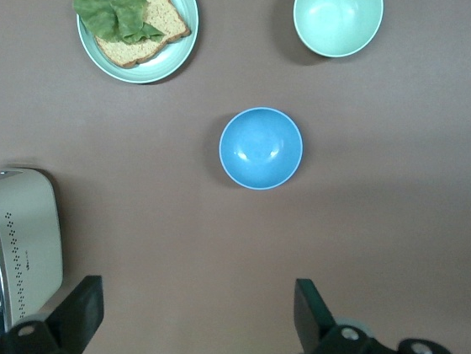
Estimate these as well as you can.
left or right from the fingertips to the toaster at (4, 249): left
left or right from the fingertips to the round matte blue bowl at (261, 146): right
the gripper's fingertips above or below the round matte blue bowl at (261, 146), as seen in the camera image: below
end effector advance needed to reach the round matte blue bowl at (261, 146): 42.2 centimeters
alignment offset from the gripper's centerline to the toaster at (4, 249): left 29.4 centimeters / down 7.0 centimeters
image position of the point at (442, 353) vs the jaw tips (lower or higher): lower
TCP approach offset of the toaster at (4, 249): 28.7 centimeters
